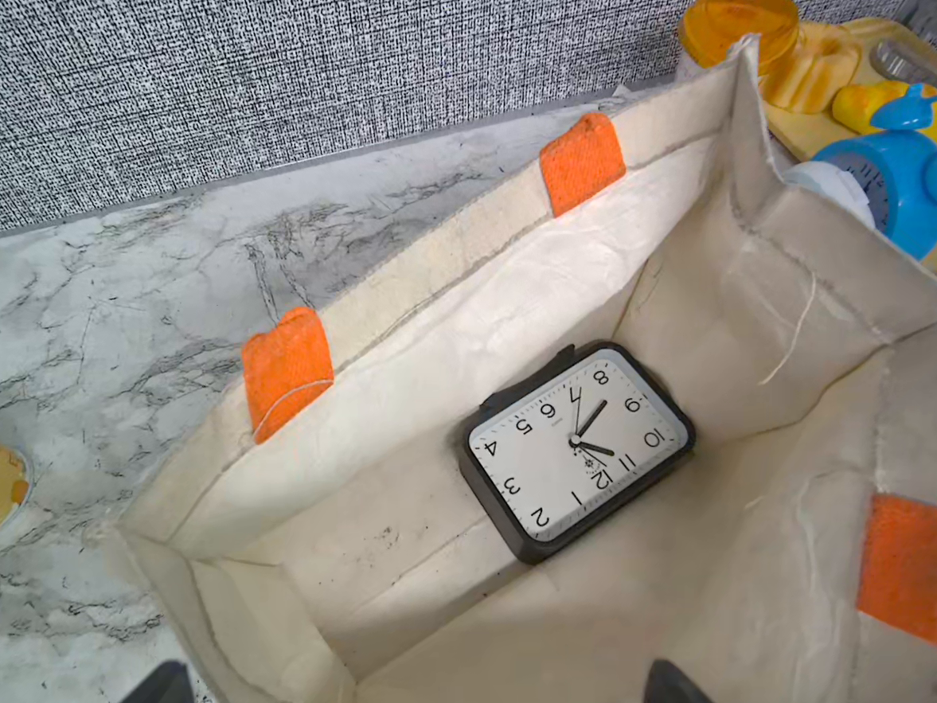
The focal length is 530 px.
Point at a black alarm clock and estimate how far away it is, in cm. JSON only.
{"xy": [575, 439], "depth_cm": 37.8}
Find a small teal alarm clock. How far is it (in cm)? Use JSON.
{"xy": [915, 180], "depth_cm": 38.8}
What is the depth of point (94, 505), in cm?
40.7
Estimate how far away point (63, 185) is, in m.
0.551
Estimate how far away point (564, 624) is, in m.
0.327
